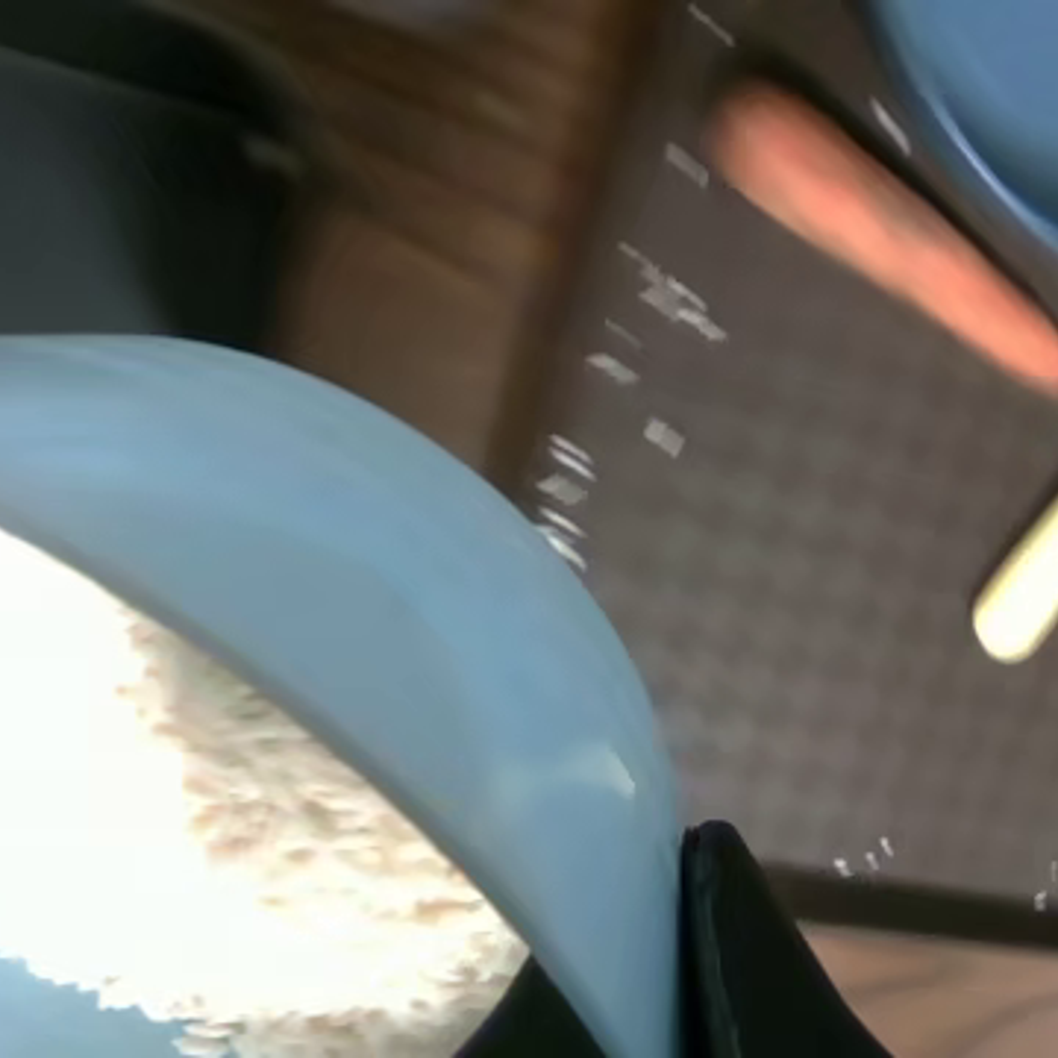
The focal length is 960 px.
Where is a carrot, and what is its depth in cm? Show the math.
Location: (786, 157)
Opposite edges: (875, 283), (933, 213)
Apparent span = √((933 - 875)² + (283 - 213)²) = 91 px
Physical span ≈ 2.2 cm
Distance from the camera = focal length × physical span / apparent span = 960 × 2.2 / 91 = 23.2 cm
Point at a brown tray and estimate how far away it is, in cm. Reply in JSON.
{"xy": [792, 474], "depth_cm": 27.1}
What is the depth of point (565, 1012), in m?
0.061
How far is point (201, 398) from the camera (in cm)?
7.8
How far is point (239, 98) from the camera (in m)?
0.216
